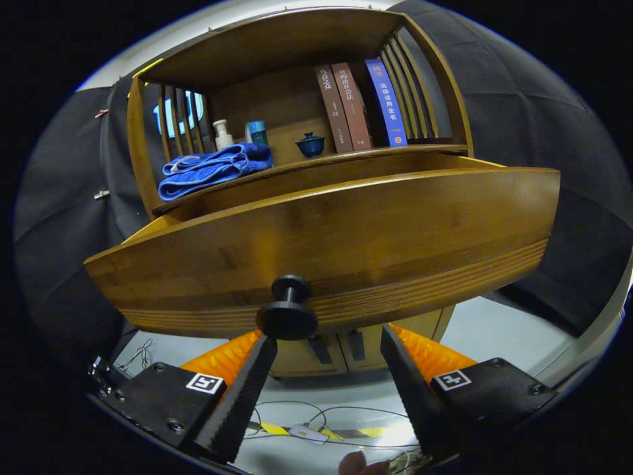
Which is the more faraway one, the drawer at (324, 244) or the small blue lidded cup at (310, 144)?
The small blue lidded cup, by depth.
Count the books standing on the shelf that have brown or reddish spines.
Two books
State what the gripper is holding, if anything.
The gripper's jaws are open and it isn't holding anything.
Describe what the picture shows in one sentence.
A gripper with two jaws faces an open wooden drawer with a black knob, below a shelf holding books, a blue towel and a few small items.
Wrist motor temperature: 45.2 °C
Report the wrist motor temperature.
The wrist motor temperature is 45.2 °C.
